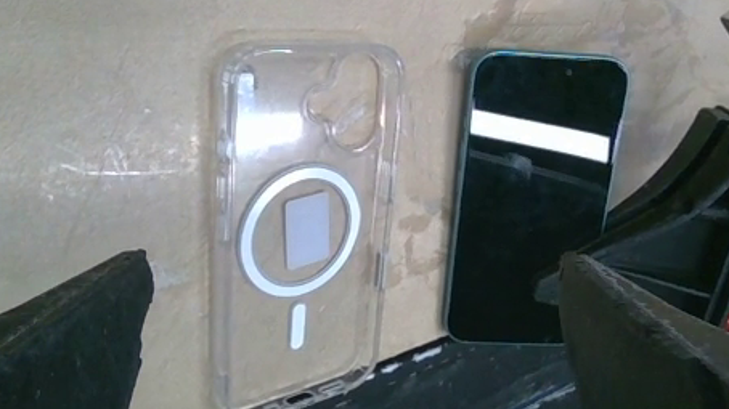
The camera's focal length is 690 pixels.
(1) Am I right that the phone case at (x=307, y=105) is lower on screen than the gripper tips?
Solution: no
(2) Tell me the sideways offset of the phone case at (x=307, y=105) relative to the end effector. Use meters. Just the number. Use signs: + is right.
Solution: -0.023
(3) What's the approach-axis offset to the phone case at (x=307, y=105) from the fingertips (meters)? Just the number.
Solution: 0.108
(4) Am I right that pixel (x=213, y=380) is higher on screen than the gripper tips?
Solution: no
